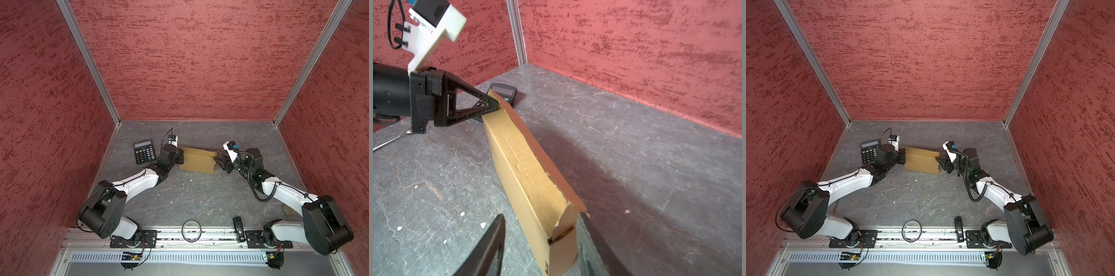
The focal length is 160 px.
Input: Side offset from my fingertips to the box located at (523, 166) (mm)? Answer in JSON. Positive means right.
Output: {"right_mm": -15}
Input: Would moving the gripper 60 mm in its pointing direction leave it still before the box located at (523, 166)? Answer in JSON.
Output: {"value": true}
